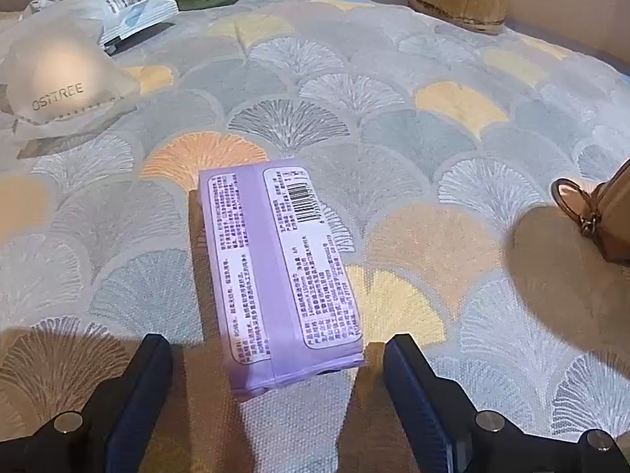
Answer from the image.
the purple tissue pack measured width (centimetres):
3.9
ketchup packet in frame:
NO
